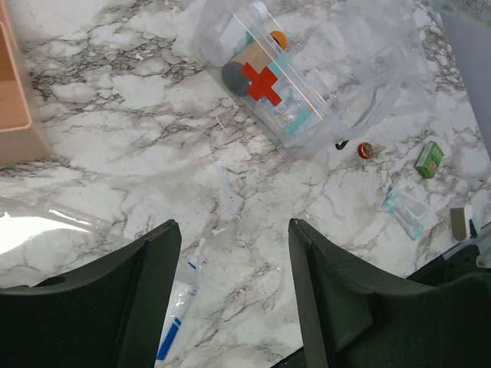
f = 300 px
Measured from the fingertips, the white bottle near column 220, row 46 is 269 millimeters away.
